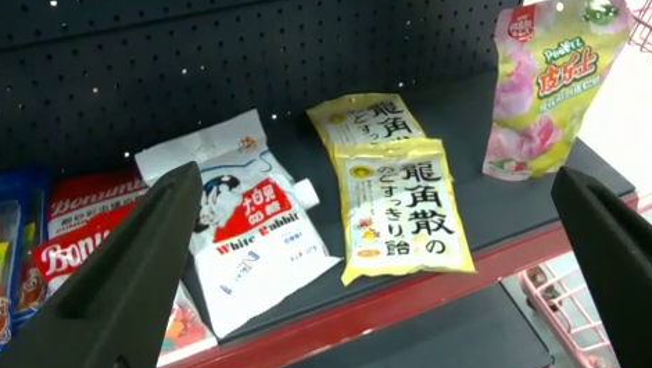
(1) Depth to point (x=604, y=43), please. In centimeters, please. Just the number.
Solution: 47
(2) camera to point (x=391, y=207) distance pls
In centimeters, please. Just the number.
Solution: 48
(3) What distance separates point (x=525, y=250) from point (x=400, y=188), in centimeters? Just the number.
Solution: 15
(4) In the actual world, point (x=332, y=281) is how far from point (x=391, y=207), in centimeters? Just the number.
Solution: 10
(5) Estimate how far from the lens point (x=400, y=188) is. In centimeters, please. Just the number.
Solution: 50
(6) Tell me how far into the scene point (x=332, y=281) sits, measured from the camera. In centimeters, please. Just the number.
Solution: 44
